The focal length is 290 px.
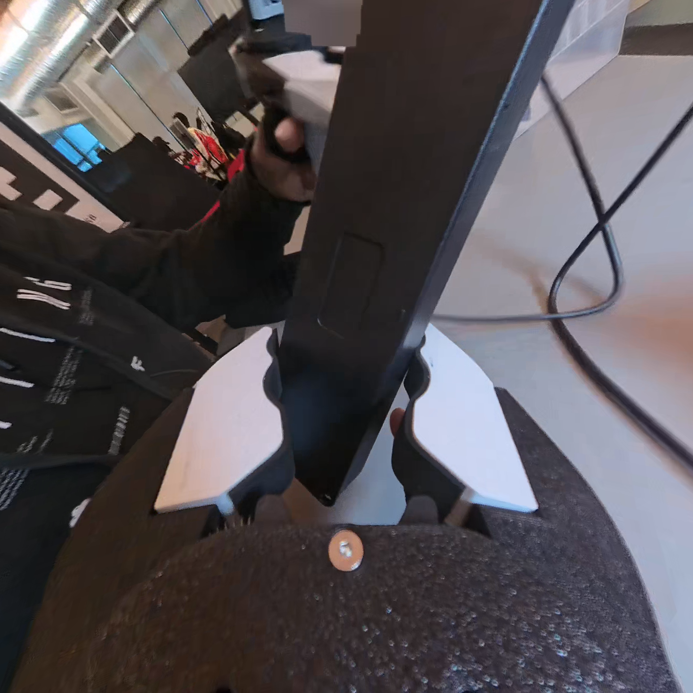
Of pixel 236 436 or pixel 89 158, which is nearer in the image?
pixel 236 436

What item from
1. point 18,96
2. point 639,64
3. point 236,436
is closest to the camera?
point 236,436

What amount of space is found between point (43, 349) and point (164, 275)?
0.17 meters

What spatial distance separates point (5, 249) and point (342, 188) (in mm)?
356

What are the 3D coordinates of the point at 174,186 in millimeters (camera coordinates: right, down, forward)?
(-615, -570, 1038)

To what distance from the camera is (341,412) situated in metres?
0.11

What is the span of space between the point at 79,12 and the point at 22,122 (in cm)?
588.7

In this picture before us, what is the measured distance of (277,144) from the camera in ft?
0.62

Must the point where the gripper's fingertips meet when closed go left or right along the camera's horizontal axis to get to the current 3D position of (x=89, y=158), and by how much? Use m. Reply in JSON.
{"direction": "left", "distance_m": 4.046}

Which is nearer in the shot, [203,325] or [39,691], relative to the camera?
[39,691]

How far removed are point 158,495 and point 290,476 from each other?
0.098ft

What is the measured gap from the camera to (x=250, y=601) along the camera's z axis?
0.04m

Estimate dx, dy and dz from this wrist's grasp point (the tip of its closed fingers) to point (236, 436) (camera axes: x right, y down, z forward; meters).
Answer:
(-0.028, 0.031, -0.070)

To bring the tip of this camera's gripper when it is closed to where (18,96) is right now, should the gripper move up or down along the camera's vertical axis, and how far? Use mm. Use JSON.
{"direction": "up", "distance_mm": 3365}

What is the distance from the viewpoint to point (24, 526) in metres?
0.19

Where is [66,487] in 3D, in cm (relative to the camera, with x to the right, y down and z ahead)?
(-20.3, 10.2, 21.0)

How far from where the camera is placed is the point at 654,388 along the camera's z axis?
0.15 meters

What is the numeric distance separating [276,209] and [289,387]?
0.25 m

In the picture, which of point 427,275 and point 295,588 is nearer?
point 295,588

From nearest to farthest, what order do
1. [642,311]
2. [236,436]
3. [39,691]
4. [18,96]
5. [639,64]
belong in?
[39,691] < [236,436] < [642,311] < [639,64] < [18,96]

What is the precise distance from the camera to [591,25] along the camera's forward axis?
30.3 cm

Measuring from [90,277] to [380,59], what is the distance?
1.171 ft

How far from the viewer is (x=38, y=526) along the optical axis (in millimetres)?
193

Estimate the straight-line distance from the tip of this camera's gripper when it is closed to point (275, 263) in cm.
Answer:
28.5

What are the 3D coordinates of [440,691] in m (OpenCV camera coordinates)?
(0.012, 0.043, 0.036)

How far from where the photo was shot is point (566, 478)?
0.07 metres

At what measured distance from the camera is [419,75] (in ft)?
0.22
